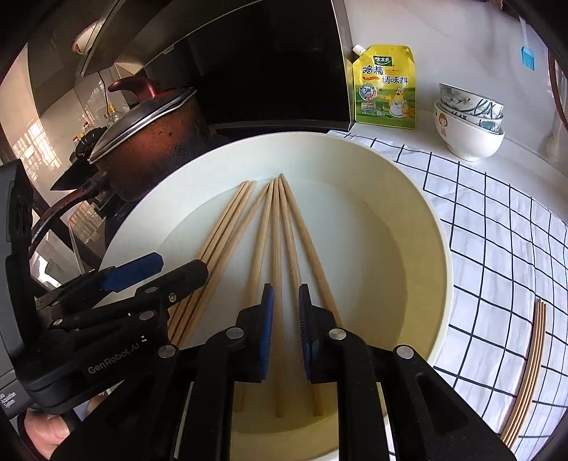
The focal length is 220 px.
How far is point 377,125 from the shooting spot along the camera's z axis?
358 millimetres

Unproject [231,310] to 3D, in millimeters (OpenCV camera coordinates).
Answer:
(-43, 55, 167)

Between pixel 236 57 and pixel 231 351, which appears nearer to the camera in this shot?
pixel 231 351

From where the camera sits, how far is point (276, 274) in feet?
0.574

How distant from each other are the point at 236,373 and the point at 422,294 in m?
0.115

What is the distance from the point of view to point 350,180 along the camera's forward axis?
0.204 meters

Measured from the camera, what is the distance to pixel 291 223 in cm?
20.7

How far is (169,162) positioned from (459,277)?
0.344m

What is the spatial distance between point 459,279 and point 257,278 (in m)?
0.190

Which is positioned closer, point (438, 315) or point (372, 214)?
point (438, 315)

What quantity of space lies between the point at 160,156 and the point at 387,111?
389 millimetres

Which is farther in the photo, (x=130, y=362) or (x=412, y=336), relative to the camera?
(x=412, y=336)

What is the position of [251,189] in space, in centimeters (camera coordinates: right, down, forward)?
(-4.0, -6.2, 25.1)

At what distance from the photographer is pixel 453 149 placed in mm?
260

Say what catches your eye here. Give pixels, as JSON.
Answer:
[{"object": "checked cloth", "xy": [497, 231]}]

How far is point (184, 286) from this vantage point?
11.8cm

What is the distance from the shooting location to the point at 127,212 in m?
0.264

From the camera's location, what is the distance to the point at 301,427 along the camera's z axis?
101 millimetres
